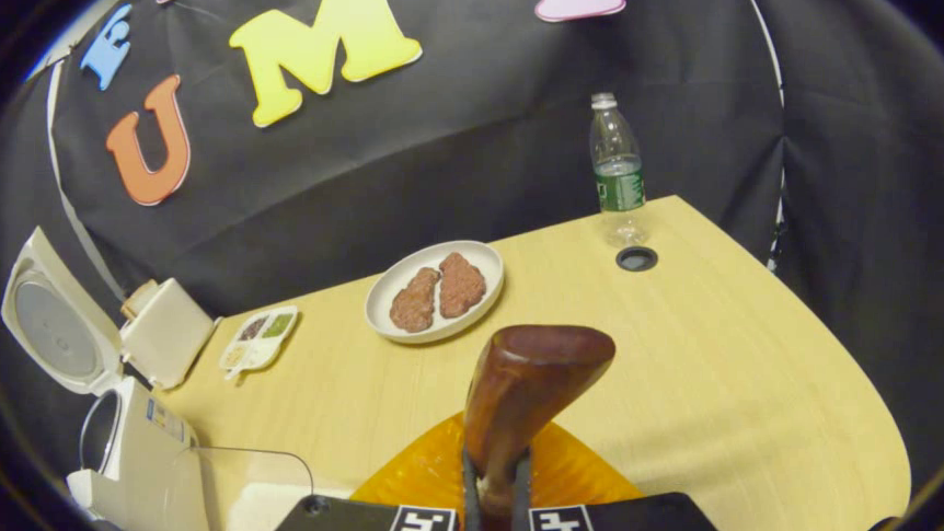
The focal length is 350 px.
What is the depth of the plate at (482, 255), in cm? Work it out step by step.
Real size ≈ 19.8 cm
Edges: (370, 325), (501, 260)
Apparent size = √((501 - 370)² + (325 - 260)²) = 146 px
Distance from the camera = focal length × real size / apparent size = 350 × 19.8 / 146 = 47.5 cm
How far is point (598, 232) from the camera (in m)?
0.486
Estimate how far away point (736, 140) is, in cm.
55.7
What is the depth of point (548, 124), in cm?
55.8
